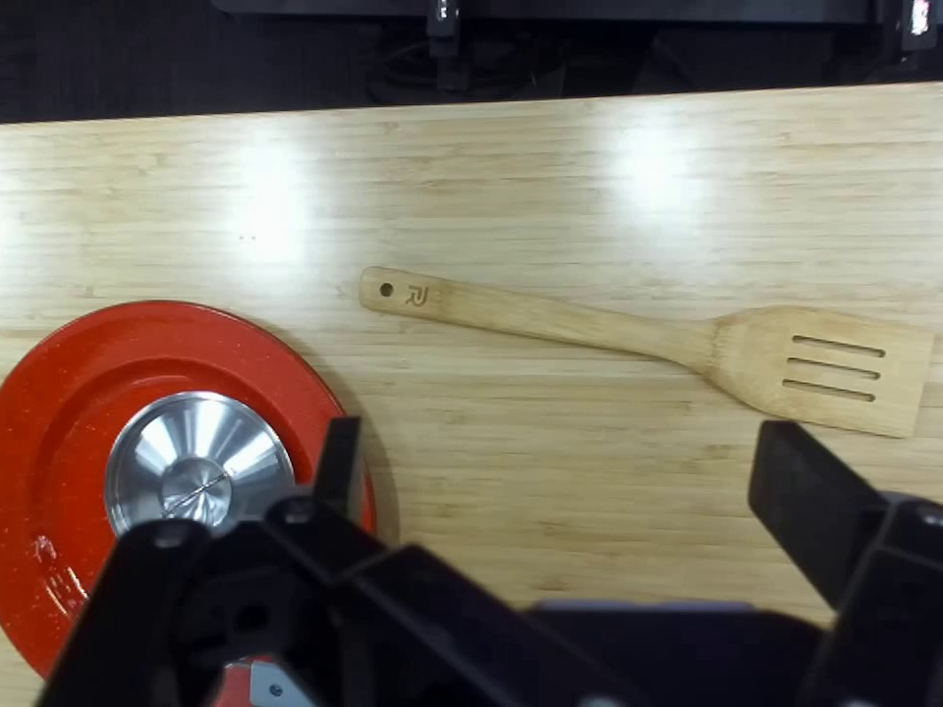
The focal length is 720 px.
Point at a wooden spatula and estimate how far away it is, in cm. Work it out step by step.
Position in the image: (557, 319)
Edge pixels: (358, 286), (924, 384)
Apparent size = sqrt((924 - 358)^2 + (384 - 286)^2) = 574 px
Actual size ≈ 30.8 cm
Distance = focal length * actual size / apparent size = 720 * 30.8 / 574 = 38.6 cm
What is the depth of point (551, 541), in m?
0.412
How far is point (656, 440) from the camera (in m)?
0.402
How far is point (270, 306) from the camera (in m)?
0.435
